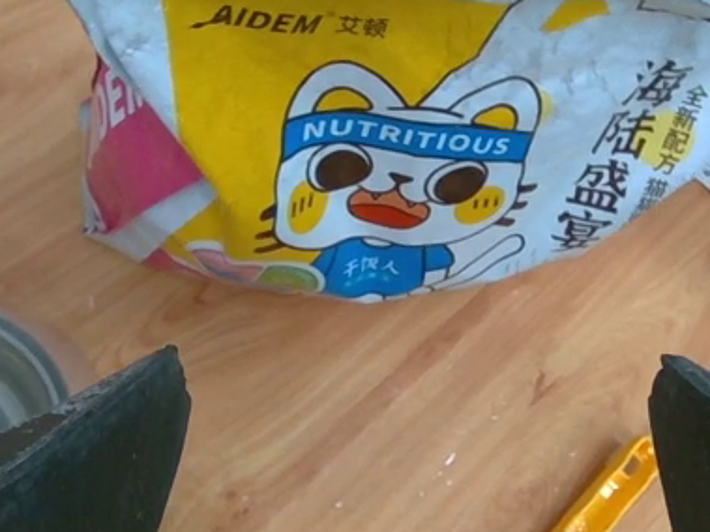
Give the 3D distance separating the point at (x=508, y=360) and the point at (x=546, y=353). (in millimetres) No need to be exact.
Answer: 27
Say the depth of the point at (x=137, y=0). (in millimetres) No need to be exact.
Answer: 242
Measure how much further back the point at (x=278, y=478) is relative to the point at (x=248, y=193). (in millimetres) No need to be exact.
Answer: 153
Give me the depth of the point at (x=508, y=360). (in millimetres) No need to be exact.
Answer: 498
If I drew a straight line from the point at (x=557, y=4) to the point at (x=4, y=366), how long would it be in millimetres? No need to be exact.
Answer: 303
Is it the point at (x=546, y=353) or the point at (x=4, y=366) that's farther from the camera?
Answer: point at (x=546, y=353)
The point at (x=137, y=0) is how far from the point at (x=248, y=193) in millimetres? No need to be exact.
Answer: 76
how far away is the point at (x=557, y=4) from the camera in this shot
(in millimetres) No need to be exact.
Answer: 240
